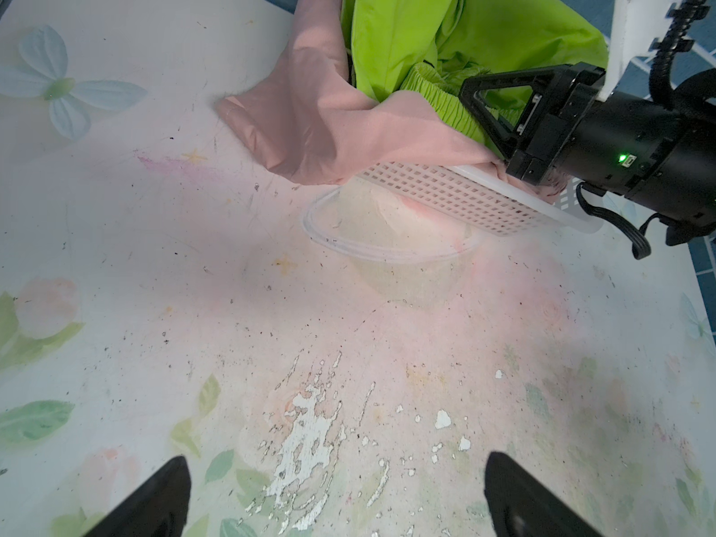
[INFO] distance from camera to the basket at pixel x=453, y=195 (cm): 36.8
[INFO] depth at the point at x=548, y=40 (cm): 35.4
[INFO] estimated depth of the point at x=41, y=368 (cm): 20.3
[INFO] which nearer the point at x=646, y=437 vs the point at x=84, y=326: point at x=84, y=326
